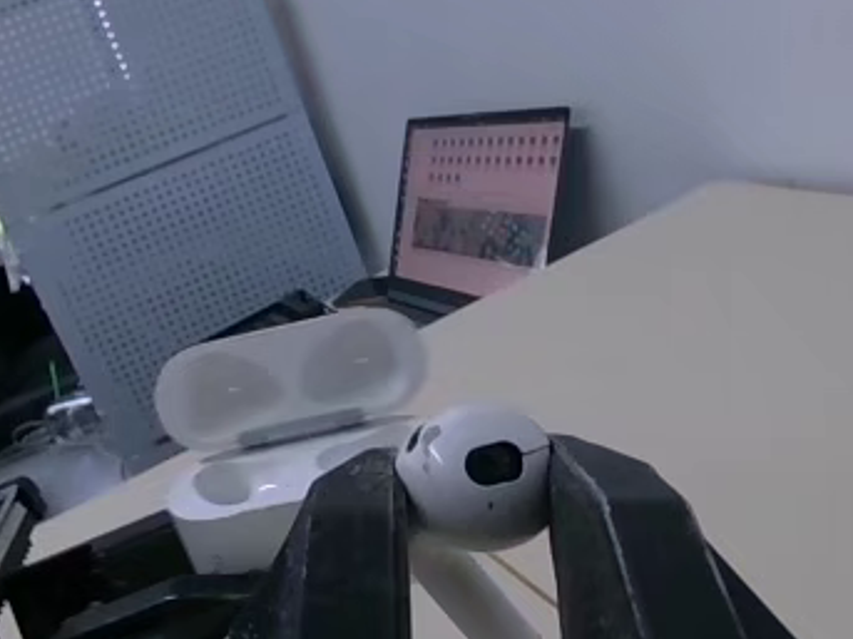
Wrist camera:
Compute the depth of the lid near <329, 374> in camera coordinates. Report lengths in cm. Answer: approx. 16.7 cm
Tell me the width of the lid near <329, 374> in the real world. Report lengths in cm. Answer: approx. 2.0 cm
